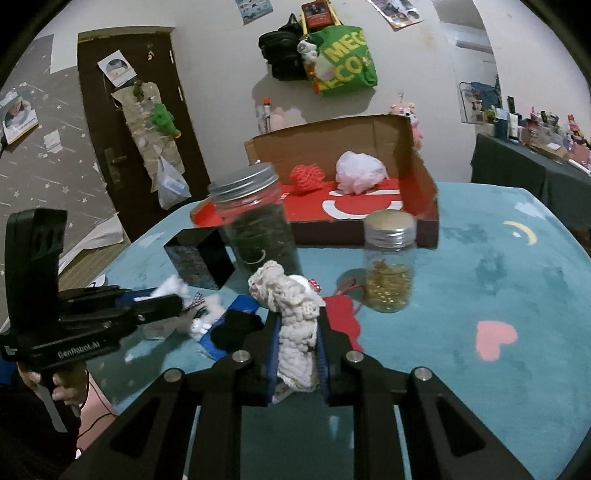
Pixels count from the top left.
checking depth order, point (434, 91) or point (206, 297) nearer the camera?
It looks like point (206, 297) is nearer.
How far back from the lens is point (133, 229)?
41.2 inches from the camera.
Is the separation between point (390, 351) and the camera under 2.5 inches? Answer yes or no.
No.
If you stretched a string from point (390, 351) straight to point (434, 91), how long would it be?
Approximately 50.3 inches.
